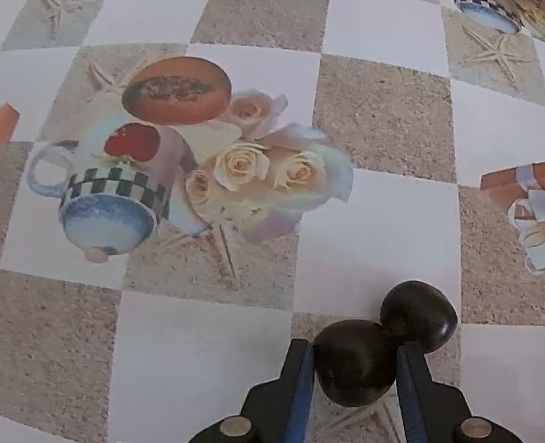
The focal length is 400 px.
How far does the camera sit from the spot at pixel (102, 147)? (in m) Leave out the unit. 0.167
is the spot at pixel (426, 87) behind the spot at pixel (226, 340) depth-wise
Answer yes or no. yes
Along the viewing direction, how far away is the spot at pixel (534, 392)? (in m) Leave out the unit. 0.128
how far away is the spot at pixel (233, 222) from the camera in this shot
(in m) Leave out the unit. 0.155
Identify whichever of the spot at pixel (456, 372) and the spot at pixel (461, 192) lies farther from the camera. spot at pixel (461, 192)
Work out how far the spot at pixel (534, 392) is from the spot at pixel (456, 372). (in m) Leave out the unit. 0.040
How far does the spot at pixel (233, 222) sit from the spot at pixel (102, 147)? (in m) Leave out the unit. 0.071
